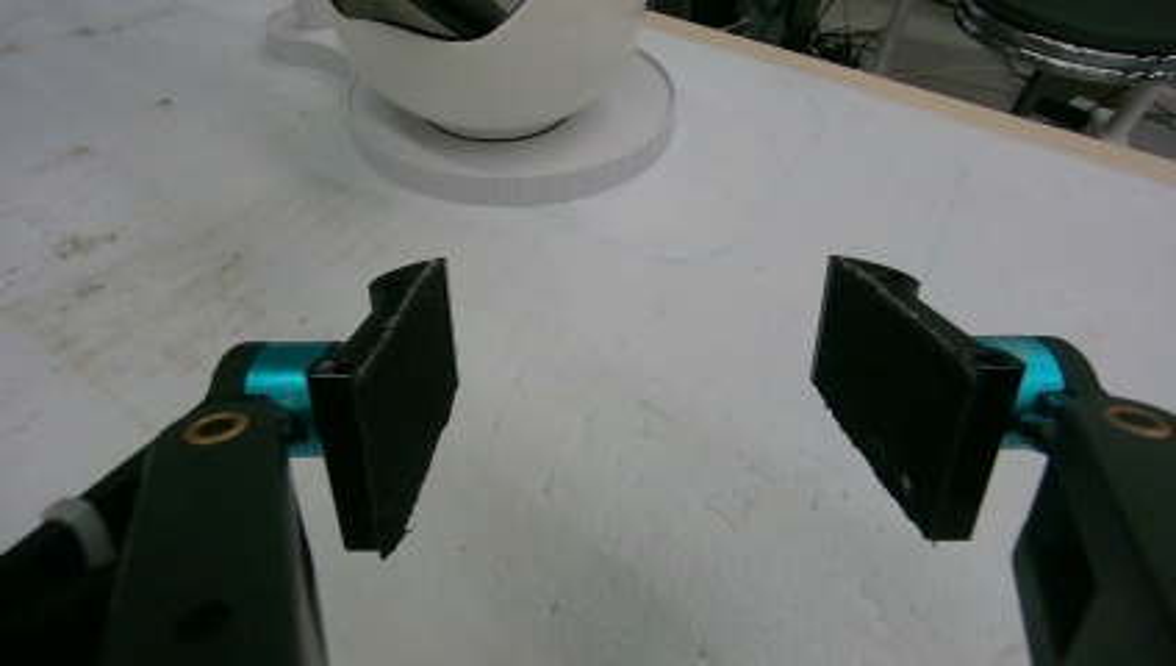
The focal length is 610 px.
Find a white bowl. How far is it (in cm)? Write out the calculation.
Position in the image: (495, 87)
Endpoints: (368, 80), (622, 62)
Span in pixels = √((622 − 368)² + (80 − 62)²) = 255 px
Real span ≈ 10.6 cm
Depth = focal length × real span ÷ span in pixels = 610 × 10.6 ÷ 255 = 25.4 cm
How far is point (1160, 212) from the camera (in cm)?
27.6
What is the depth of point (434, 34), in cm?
21.7
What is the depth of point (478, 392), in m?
0.20
